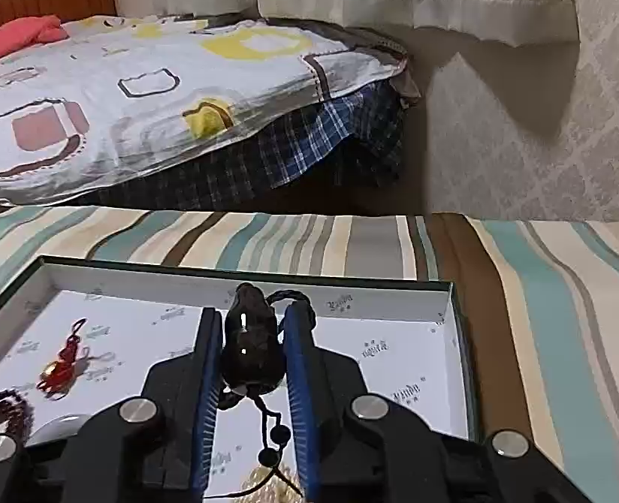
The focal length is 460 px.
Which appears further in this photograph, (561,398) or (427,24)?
(427,24)

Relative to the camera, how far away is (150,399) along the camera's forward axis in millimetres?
76

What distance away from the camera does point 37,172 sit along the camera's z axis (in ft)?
1.957

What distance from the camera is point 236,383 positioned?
0.107m

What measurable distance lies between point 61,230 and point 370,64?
69.4cm

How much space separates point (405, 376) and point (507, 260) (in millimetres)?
157

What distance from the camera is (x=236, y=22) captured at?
1.252 m

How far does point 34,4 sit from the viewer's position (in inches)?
77.28

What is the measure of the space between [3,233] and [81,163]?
217mm

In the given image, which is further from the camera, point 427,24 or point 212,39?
point 212,39

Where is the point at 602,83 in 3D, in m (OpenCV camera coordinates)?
(0.502, -0.261, 0.619)

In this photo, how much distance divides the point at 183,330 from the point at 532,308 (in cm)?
25.7

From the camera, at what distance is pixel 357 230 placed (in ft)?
1.479

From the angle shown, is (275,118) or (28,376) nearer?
(28,376)

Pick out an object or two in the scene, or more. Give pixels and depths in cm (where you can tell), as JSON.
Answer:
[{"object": "black beaded cord", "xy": [276, 433]}, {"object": "dark pendant", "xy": [253, 344], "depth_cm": 11.1}, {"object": "red tassel charm", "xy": [64, 362], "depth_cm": 27.8}]

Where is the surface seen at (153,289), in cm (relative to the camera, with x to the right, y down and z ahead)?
(-11.9, 3.1, 34.1)

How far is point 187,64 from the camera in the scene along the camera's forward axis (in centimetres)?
86.3

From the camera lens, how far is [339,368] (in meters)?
0.097
